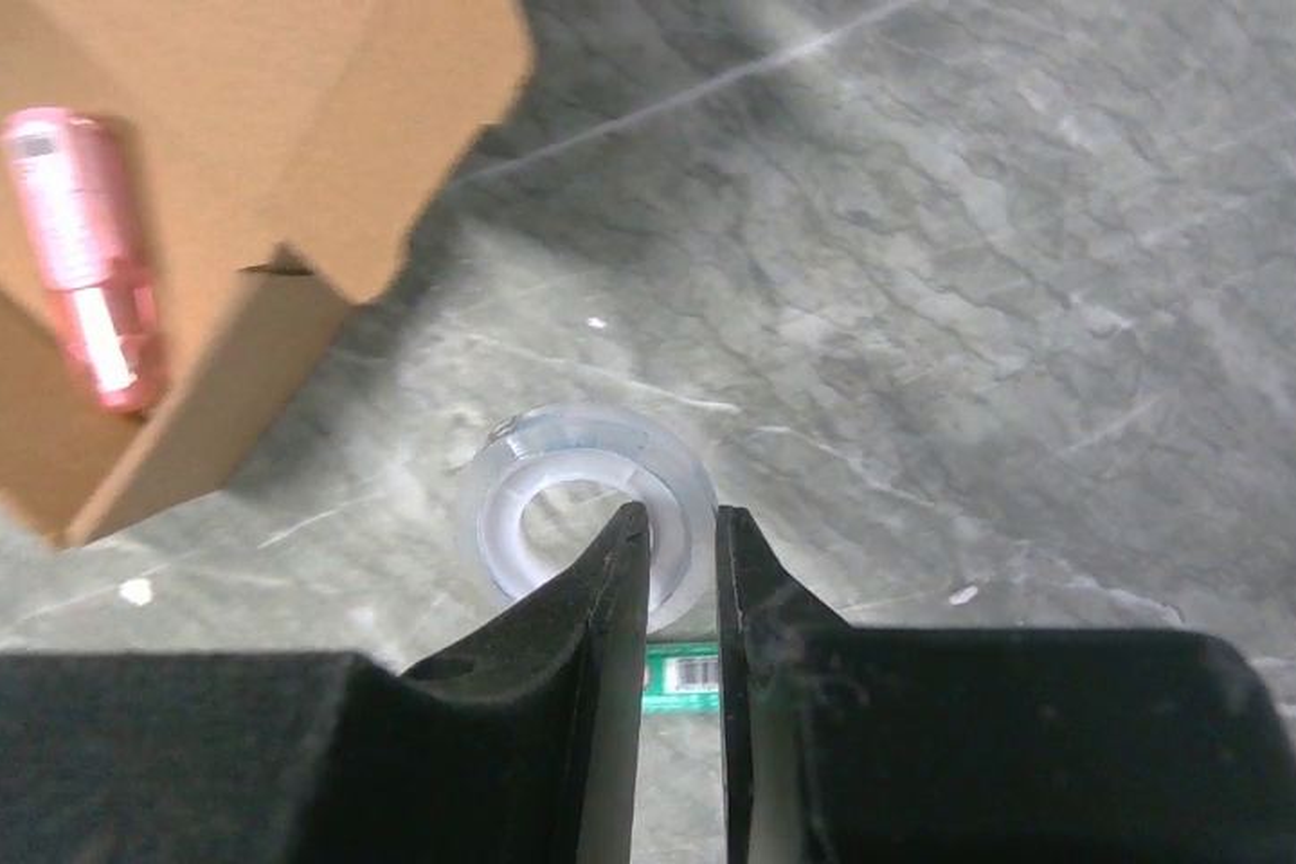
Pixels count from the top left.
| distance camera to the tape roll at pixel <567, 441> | 148 millimetres |
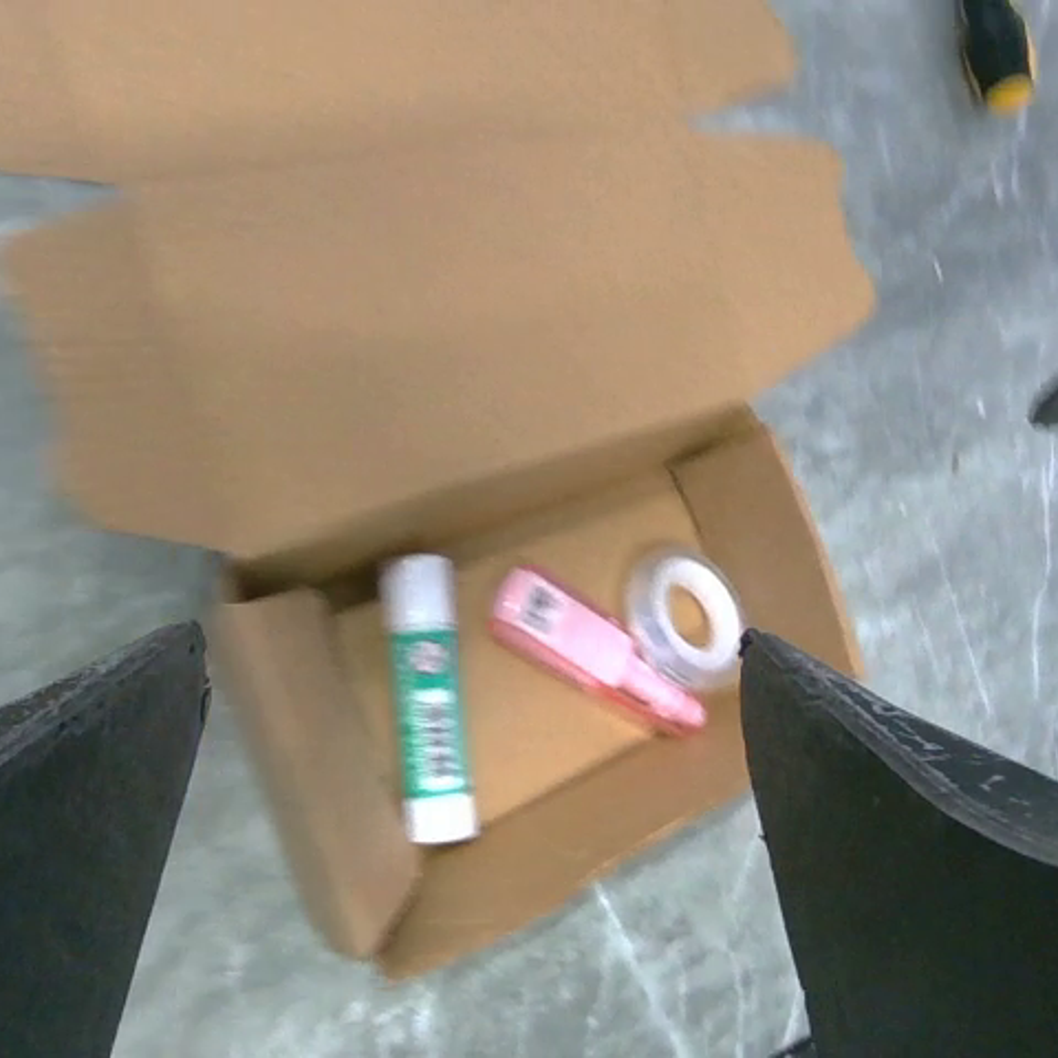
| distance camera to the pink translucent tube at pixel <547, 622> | 299 millimetres |
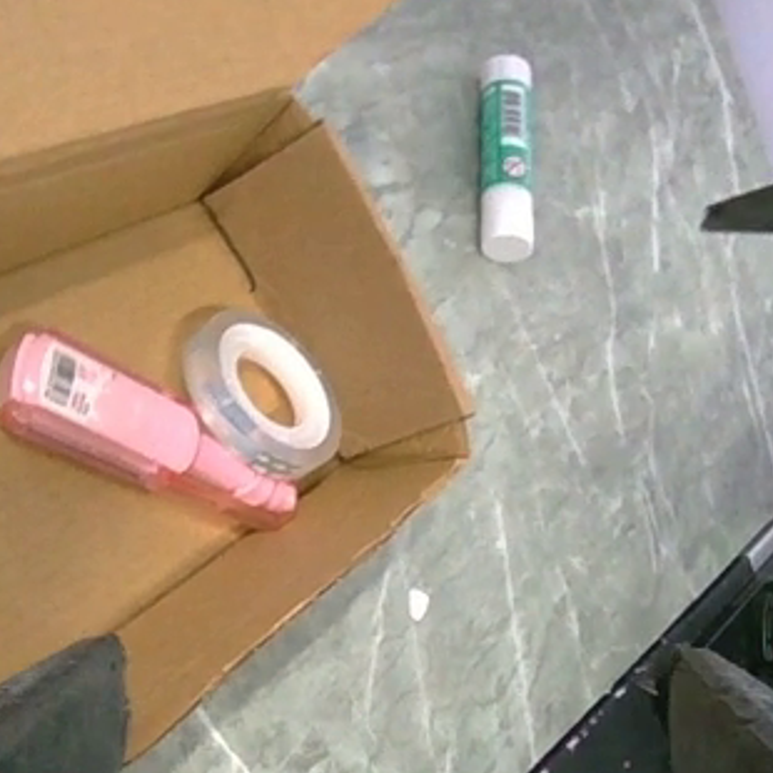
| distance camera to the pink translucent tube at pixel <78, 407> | 251 millimetres |
